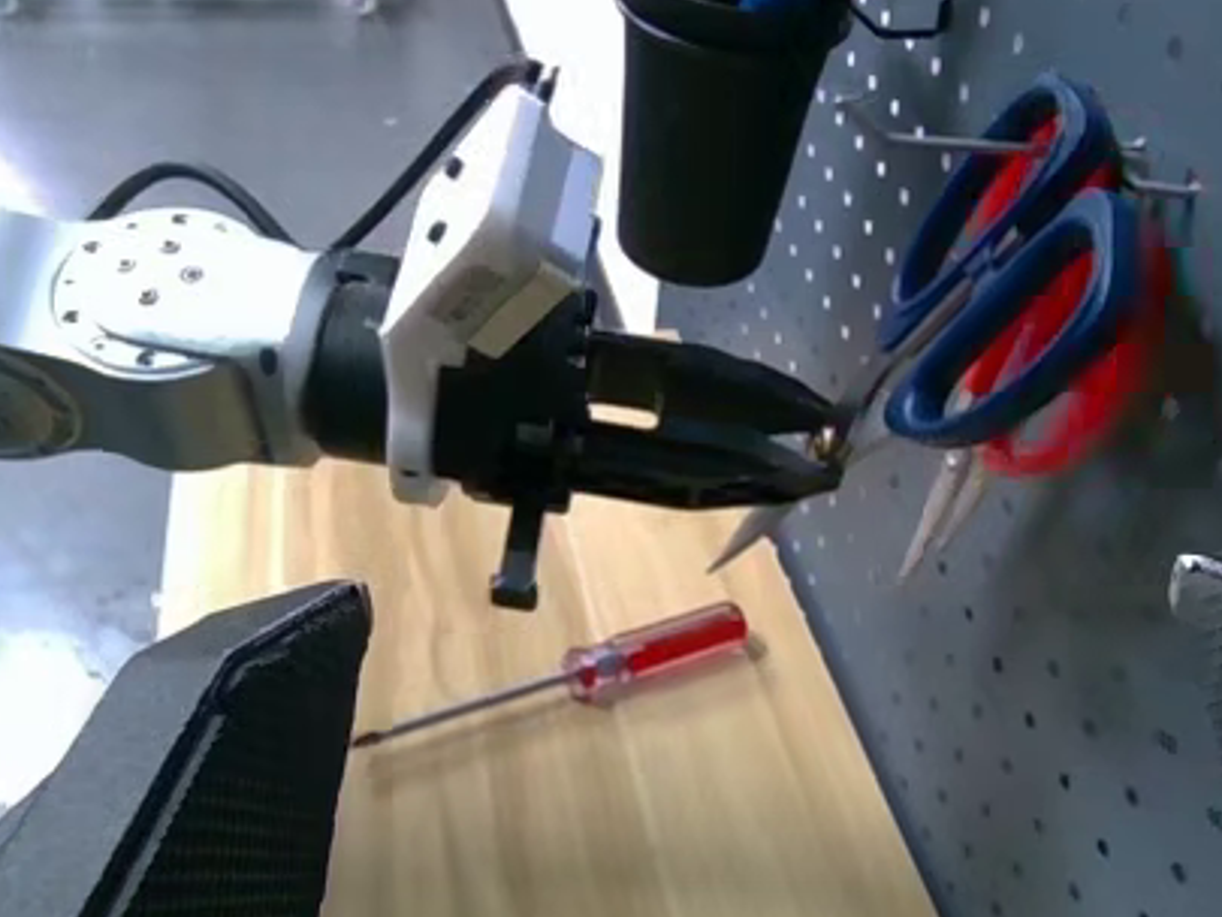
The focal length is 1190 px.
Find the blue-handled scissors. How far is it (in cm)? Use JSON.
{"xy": [1021, 248], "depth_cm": 28.0}
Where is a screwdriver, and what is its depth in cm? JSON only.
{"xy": [598, 671], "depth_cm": 50.8}
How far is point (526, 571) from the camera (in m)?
0.351
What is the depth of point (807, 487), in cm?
35.5
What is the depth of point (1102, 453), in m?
0.314
